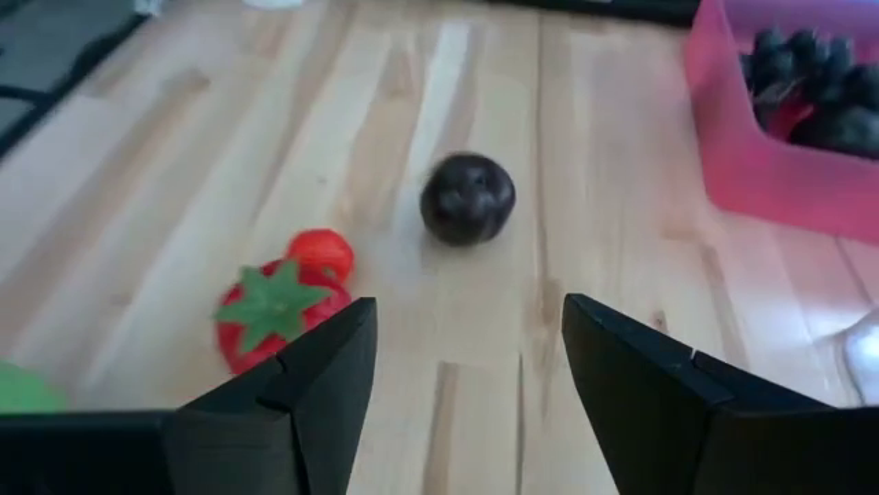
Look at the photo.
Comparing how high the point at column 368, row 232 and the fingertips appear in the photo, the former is higher.
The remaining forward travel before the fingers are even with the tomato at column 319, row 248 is 13.3 cm.
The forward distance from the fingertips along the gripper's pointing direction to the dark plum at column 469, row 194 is 15.3 cm.
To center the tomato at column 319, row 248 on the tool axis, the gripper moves 7.5 cm to the left and 3.2 cm down.
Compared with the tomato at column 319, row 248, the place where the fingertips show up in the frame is lower.
